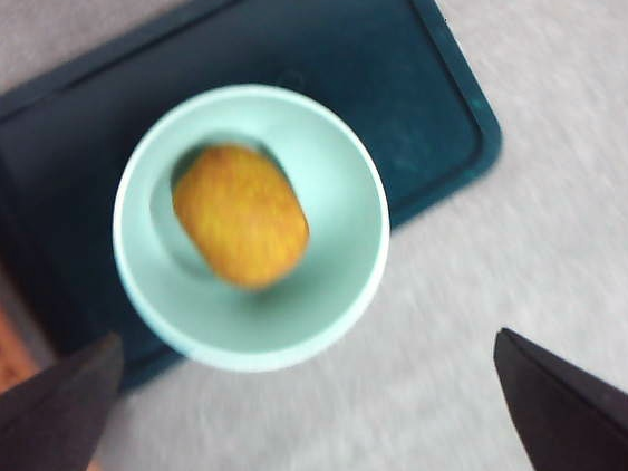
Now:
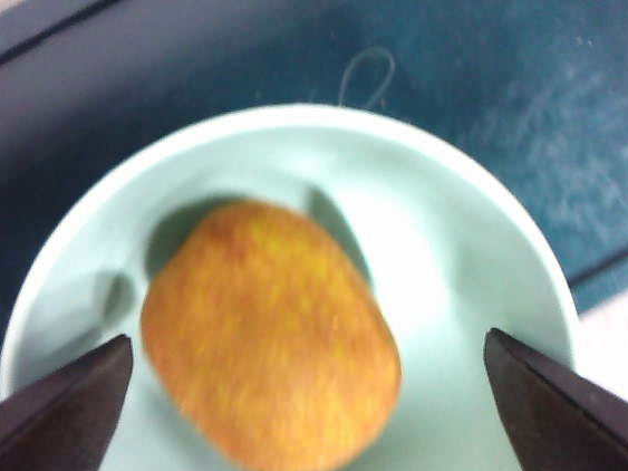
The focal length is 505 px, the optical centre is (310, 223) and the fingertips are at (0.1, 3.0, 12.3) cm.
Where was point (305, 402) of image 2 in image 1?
[258, 234]
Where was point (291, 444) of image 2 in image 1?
[252, 255]
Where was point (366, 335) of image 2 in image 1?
[289, 205]
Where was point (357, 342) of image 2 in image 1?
[284, 206]
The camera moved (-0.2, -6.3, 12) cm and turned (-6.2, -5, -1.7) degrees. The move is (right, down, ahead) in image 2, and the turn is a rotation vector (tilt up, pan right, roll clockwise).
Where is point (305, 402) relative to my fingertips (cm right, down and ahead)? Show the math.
Match in image 1: (258, 234)
Lens distortion: small
With the camera's turn undone = (258, 234) rotated by (6.2, 5, 1.7) degrees = (303, 178)
Shift in y = 178 - 402 = -224 px
Pixels from centre = 178 - 223 = -45 px
Depth = (focal length * move down - pixels from centre * move ahead) / shift = (505 * (-6.3) - (-45) * 12) / (-224) = (-3181.5 - (-540)) / (-224) = -2641.5 / (-224) = 11.8 cm
Right of the camera = (x - centre x) * depth / focal length = (305 - 310) * 11.8 / 505 = -0.1 cm
Down from the camera = (y - centre y) * depth / focal length = (402 - 223) * 11.8 / 505 = 4.2 cm
From the fingertips = (right, down, depth) - fingertips = (-0.1, 4.2, 11.8) - (0.1, 3.0, 12.3) = (-0.2, 1.2, -0.5) cm
Between the fingers? yes
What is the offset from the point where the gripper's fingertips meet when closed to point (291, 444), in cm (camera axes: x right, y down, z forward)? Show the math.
Match in image 1: (252, 255)
Lens distortion: small
With the camera's turn undone = (252, 255) rotated by (6.2, 5, 1.7) degrees = (296, 199)
Shift in y = 199 - 444 = -245 px
Pixels from centre = 199 - 223 = -24 px
Depth = (focal length * move down - pixels from centre * move ahead) / shift = (505 * (-6.3) - (-24) * 12) / (-245) = (-3181.5 - (-288)) / (-245) = -2893.5 / (-245) = 11.8 cm
Right of the camera = (x - centre x) * depth / focal length = (291 - 310) * 11.8 / 505 = -0.4 cm
Down from the camera = (y - centre y) * depth / focal length = (444 - 223) * 11.8 / 505 = 5.2 cm
From the fingertips = (right, down, depth) - fingertips = (-0.4, 5.2, 11.8) - (0.1, 3.0, 12.3) = (-0.5, 2.2, -0.5) cm
Between the fingers? no
